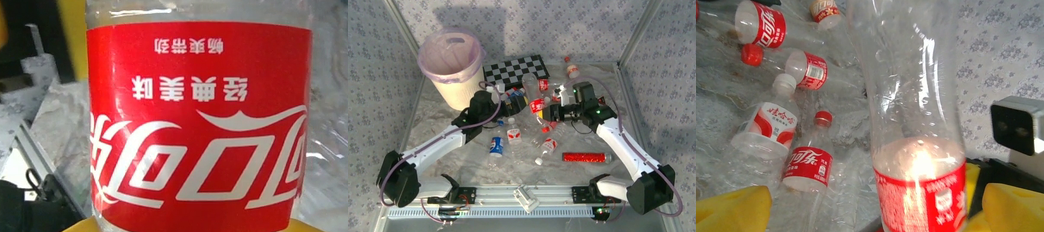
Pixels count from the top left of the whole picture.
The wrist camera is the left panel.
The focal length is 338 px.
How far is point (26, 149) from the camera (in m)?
0.707
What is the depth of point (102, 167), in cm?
7.9
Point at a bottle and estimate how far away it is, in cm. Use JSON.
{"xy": [200, 129], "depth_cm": 6.8}
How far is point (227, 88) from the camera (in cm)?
6.7
